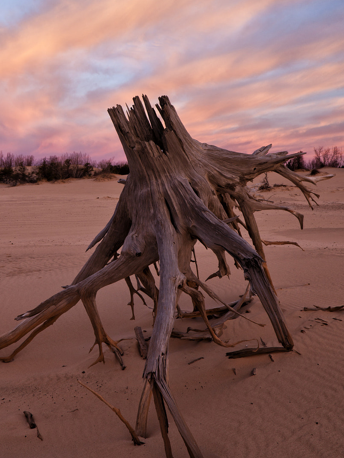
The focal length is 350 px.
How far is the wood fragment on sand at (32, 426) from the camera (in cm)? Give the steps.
Opposite edges: (28, 411), (41, 440)
Real span ≈ 24.9 cm
Apparent span = √((41 - 28)² + (440 - 411)²) = 32 px
Distance from the camera = focal length · real span / apparent span = 350 · 24.9 / 32 = 272.3 cm
